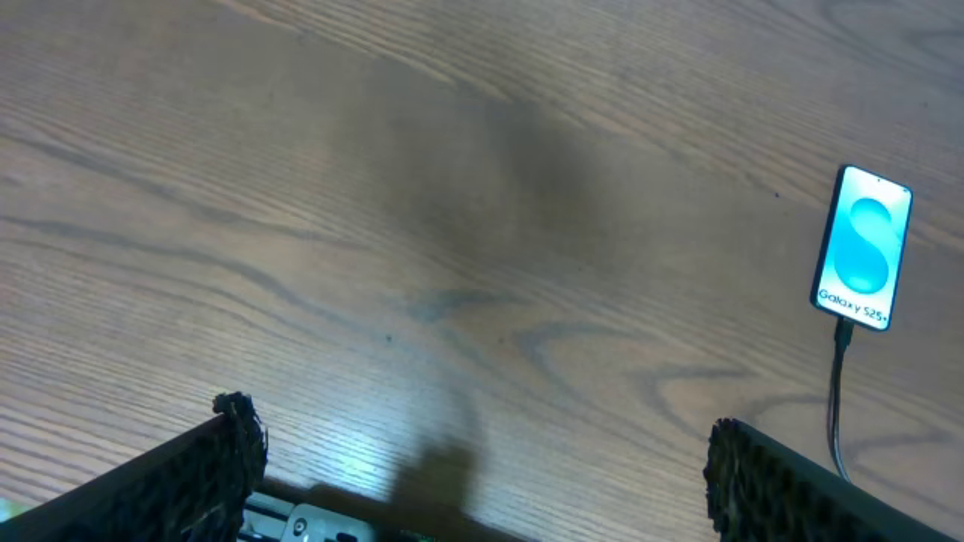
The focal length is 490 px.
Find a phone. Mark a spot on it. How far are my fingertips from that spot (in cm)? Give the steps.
Where the fingertips would meet: at (480, 444), depth: about 9.5 cm
Phone: at (868, 219), depth: about 47.8 cm
Forward = object depth - fingertip depth = 47.8 - 9.5 = 38.3 cm
Right of the fingertips: about 37.9 cm
Down from the fingertips: about -8.6 cm
Straight-line distance = sqrt(forward^2 + right^2 + down^2) = sqrt(38.3^2 + 37.9^2 + (-8.6)^2) = 54.6 cm
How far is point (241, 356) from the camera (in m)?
0.40
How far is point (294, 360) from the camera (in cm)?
40.4
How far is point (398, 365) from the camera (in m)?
0.41
